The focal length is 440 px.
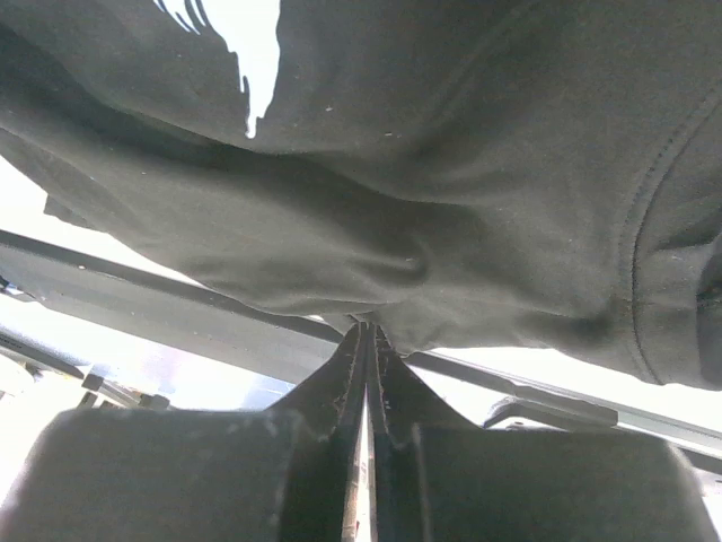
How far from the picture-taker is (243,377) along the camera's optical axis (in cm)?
42.8

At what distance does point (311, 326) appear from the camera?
0.270 meters

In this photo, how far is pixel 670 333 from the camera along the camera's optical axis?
151 millimetres

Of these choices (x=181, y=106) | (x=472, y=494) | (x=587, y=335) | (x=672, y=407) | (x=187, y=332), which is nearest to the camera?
(x=472, y=494)

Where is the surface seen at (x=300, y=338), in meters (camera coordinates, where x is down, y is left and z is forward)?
(0.039, 0.039, 0.281)

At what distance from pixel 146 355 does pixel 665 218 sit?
493 mm

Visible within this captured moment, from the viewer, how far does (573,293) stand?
0.502 feet

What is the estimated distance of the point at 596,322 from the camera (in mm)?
160

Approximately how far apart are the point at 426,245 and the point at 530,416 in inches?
6.64

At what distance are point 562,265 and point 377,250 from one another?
0.203ft

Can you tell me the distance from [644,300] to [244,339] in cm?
25.4

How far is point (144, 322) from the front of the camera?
36.3 centimetres

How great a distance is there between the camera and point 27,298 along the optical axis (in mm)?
399

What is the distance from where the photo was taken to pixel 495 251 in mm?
148

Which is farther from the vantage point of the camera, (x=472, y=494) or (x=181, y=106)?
(x=181, y=106)

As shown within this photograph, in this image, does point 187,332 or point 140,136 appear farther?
point 187,332

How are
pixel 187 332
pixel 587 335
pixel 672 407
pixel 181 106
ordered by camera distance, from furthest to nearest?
1. pixel 187 332
2. pixel 672 407
3. pixel 587 335
4. pixel 181 106

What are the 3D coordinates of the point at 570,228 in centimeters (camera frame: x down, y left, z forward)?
(-1.4, -6.1, 12.9)

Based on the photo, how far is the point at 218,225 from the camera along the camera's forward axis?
0.554 ft

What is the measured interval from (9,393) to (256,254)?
73.8 centimetres

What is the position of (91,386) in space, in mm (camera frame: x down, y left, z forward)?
(194, 479, 773)

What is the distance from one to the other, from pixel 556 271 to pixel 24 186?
0.792ft

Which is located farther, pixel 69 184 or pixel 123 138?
pixel 69 184
